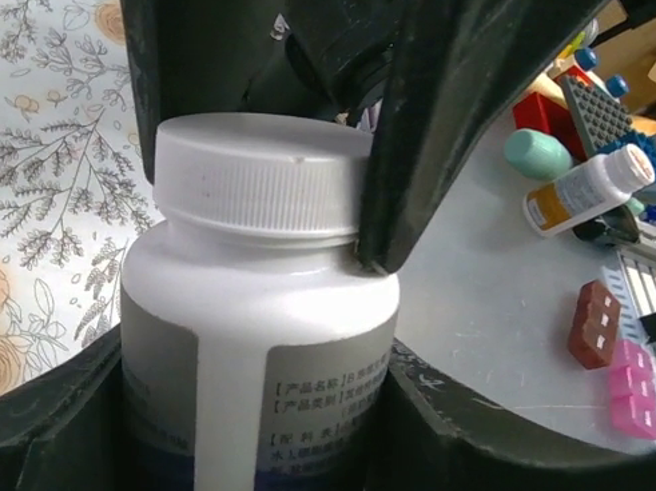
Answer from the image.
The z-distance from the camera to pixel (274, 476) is 9.3 cm.
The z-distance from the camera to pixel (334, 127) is 10.9 cm.
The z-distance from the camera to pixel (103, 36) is 37.9 cm.
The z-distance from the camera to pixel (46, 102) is 33.1 cm.
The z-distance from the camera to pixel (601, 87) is 74.2 cm.
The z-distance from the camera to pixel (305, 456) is 9.4 cm.
